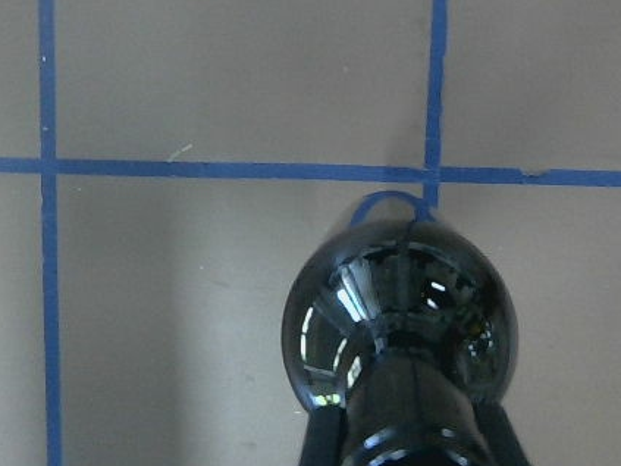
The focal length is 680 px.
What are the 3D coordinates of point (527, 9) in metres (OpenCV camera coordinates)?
(0.130, -0.134, 0.392)

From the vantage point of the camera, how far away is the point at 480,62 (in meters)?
0.401

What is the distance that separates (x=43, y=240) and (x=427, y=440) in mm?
391

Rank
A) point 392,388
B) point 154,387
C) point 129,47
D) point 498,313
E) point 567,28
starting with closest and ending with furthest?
point 392,388
point 498,313
point 567,28
point 129,47
point 154,387

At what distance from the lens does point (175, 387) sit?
1.509 ft

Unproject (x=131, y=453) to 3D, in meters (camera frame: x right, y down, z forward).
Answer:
(-0.119, 0.147, 0.472)

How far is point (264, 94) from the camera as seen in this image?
0.420m

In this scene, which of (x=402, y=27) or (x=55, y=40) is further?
(x=55, y=40)

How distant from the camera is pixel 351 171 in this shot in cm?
42.1

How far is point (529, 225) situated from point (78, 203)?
286 millimetres

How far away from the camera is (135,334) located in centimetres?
45.7

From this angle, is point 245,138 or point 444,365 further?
point 245,138

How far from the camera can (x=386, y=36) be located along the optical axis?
1.328 feet

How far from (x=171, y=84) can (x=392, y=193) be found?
0.505ft

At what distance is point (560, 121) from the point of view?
401mm

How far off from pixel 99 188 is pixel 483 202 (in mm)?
244

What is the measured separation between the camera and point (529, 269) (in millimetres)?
419

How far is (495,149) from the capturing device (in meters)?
0.409

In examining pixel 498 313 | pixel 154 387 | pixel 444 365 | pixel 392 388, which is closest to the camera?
pixel 392 388

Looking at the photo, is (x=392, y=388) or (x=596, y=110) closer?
(x=392, y=388)

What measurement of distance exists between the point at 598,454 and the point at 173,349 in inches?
11.16

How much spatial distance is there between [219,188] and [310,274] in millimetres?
240

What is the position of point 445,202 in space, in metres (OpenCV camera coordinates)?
(0.084, -0.019, 0.418)
